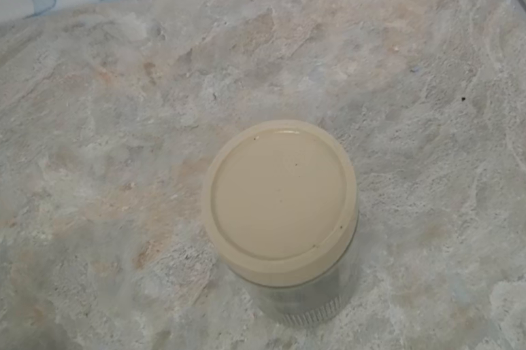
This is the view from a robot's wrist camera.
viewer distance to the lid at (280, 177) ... 24 centimetres
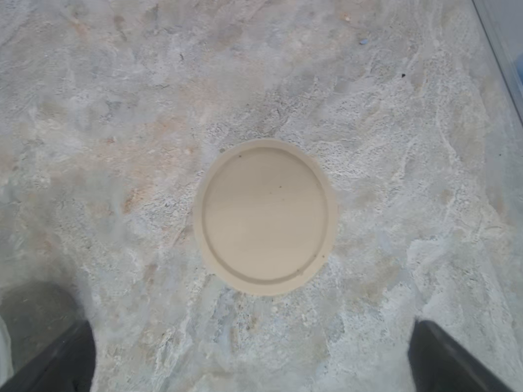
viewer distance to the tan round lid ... 19 centimetres
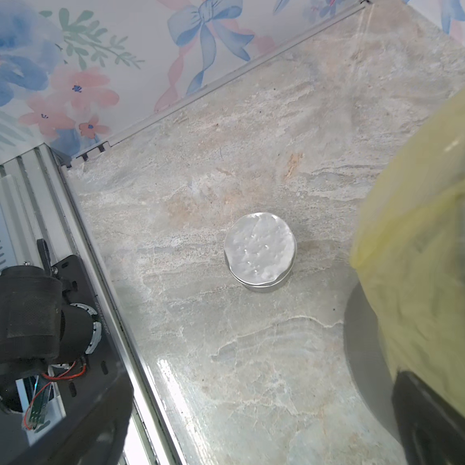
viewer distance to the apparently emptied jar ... 31 centimetres
